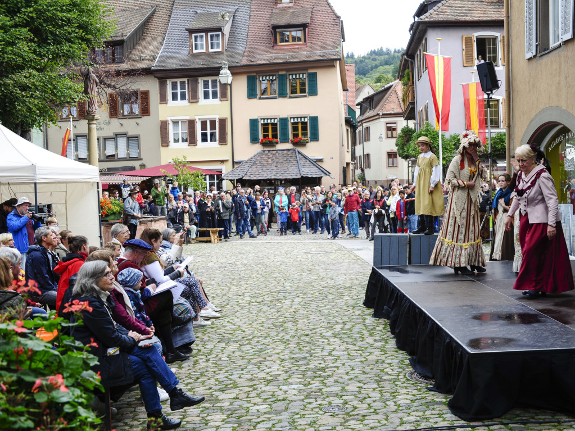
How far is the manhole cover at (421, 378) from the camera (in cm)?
604.1
